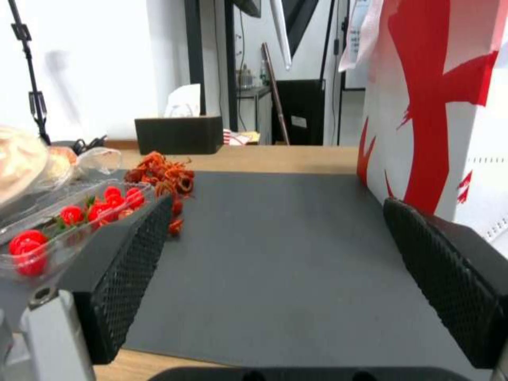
Q1. what is distance of the black box at pixel (166,135) to the camera
Use centimetres.
A1. 73.4 cm.

Q2. what is distance of the white-and-red takeout bag to the camera
Use centimetres.
A2. 26.1 cm.

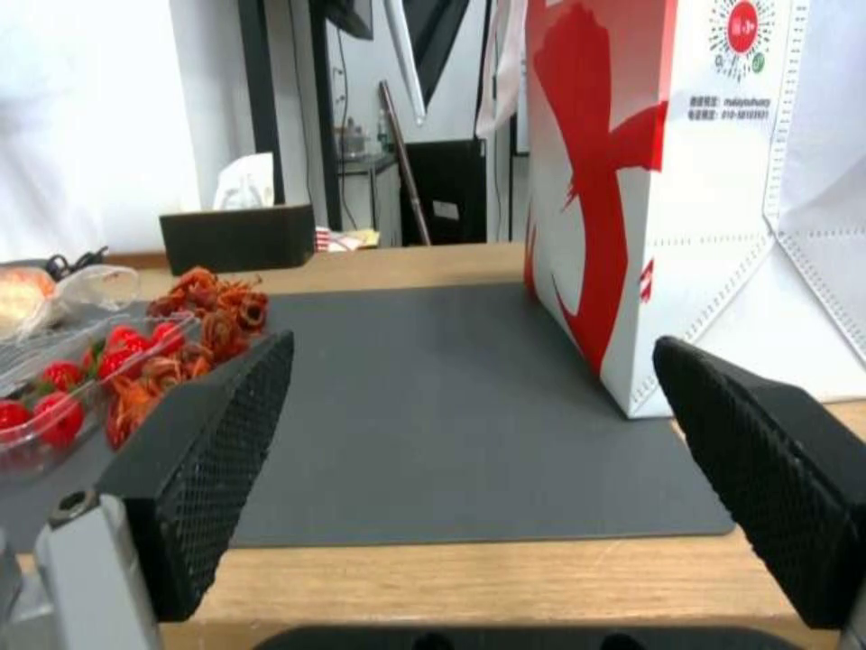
Q3. what is distance of the black box to the camera
Use centimetres.
A3. 74.1 cm.

Q4. what is distance of the white-and-red takeout bag to the camera
Use centimetres.
A4. 27.7 cm.

